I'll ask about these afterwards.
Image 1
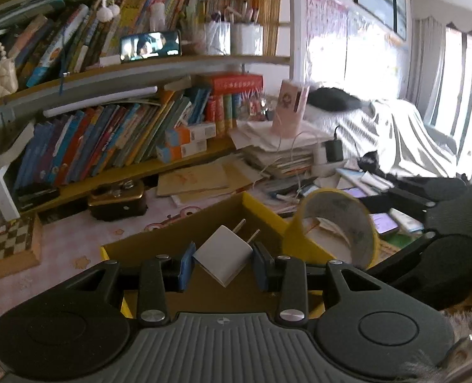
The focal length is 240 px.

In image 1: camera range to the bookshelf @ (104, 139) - 0.551 meters.
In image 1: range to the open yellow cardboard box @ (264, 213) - 0.349 meters.
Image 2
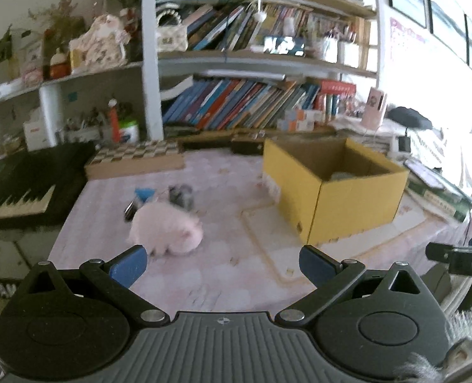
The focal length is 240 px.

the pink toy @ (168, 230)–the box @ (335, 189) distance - 0.251 meters.
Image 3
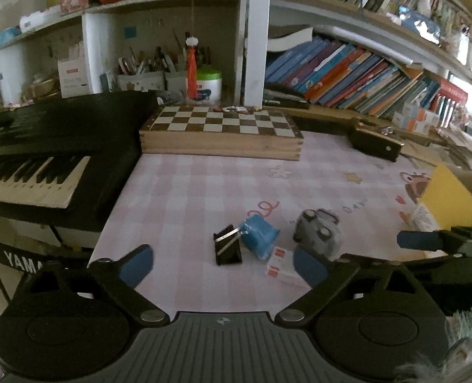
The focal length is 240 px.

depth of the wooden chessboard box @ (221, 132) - 0.383 meters.
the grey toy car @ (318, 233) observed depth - 0.235 meters.
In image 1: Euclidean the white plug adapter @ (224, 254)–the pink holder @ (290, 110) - 0.583 meters.
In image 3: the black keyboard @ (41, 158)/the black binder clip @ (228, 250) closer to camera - The black binder clip.
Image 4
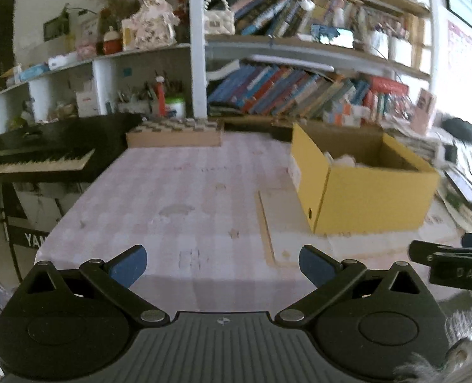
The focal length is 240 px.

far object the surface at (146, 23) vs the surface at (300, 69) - The surface at (300, 69).
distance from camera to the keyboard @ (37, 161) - 0.562 meters.
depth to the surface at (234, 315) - 0.061 meters.
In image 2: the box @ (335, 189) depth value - 0.328 meters.
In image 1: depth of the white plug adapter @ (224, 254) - 0.135 meters.
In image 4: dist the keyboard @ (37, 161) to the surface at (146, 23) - 0.564 meters.
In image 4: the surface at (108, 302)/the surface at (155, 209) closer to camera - The surface at (108, 302).
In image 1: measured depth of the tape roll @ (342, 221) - 0.220 meters.
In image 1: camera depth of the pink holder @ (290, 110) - 0.629 meters.
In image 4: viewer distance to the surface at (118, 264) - 0.098 meters.
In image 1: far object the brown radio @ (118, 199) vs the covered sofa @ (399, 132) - The covered sofa.
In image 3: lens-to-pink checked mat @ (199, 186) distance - 0.341 meters.
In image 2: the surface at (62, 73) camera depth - 0.556 meters.
